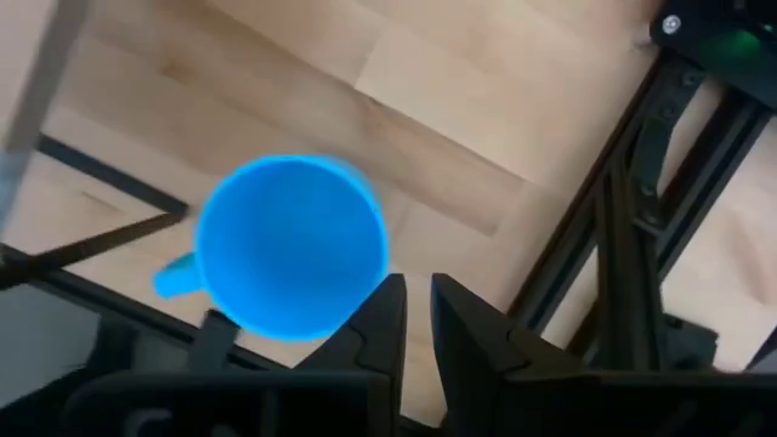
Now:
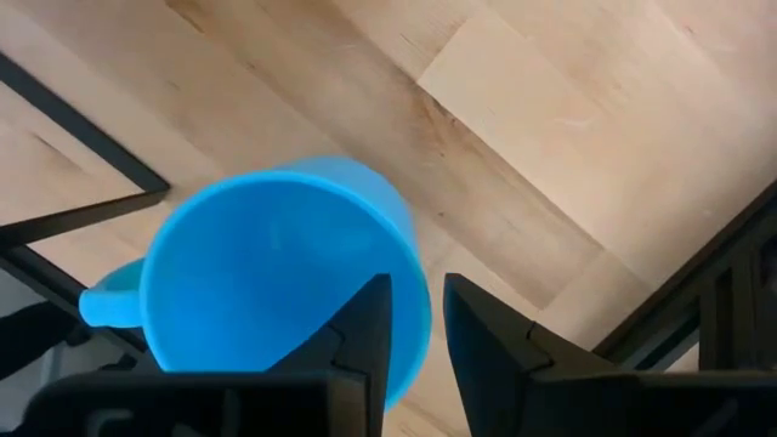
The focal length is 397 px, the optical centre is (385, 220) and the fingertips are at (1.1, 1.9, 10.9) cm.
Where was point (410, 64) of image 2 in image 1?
[347, 76]
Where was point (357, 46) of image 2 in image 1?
[305, 72]
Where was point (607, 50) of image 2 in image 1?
[487, 35]
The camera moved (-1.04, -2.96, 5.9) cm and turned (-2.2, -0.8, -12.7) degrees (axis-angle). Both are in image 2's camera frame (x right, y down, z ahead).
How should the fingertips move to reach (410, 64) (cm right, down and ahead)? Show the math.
In image 1: (347, 76)
Lens distortion: small
With the camera's turn undone = (347, 76) rotated by (2.2, 0.8, 12.7) degrees = (387, 54)
Shift in x = 387 - 410 = -23 px
Pixels from centre = 387 - 385 = 2 px
Depth = (focal length * move right - pixels from centre * move ahead) / shift = (397 * (-1.04) - 2 * 5.9) / (-23) = (-412.88 - 11.8) / (-23) = -424.68 / (-23) = 18.5 cm
Right of the camera = (x - centre x) * depth / focal length = (410 - 385) * 18.5 / 397 = 1.2 cm
Down from the camera = (y - centre y) * depth / focal length = (64 - 220) * 18.5 / 397 = -7.3 cm
From the fingertips = (right, down, depth) - fingertips = (1.2, -7.3, 18.5) - (1.1, 1.9, 10.9) = (0.1, -9.2, 7.6) cm
Is that point where the fingertips would close? no
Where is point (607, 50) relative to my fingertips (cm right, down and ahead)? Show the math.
In image 1: (487, 35)
Lens distortion: small
With the camera's turn undone = (487, 35) rotated by (2.2, 0.8, 12.7) degrees = (536, 44)
Shift in x = 536 - 607 = -71 px
Pixels from centre = 536 - 385 = 151 px
Depth = (focal length * move right - pixels from centre * move ahead) / shift = (397 * (-1.04) - 151 * 5.9) / (-71) = (-412.88 - 890.9) / (-71) = -1303.78 / (-71) = 18.4 cm
Right of the camera: about 10.5 cm
Down from the camera: about -8.0 cm
From the fingertips = (right, down, depth) - fingertips = (10.5, -8.0, 18.4) - (1.1, 1.9, 10.9) = (9.4, -9.9, 7.5) cm
Is that point where the fingertips would close? no
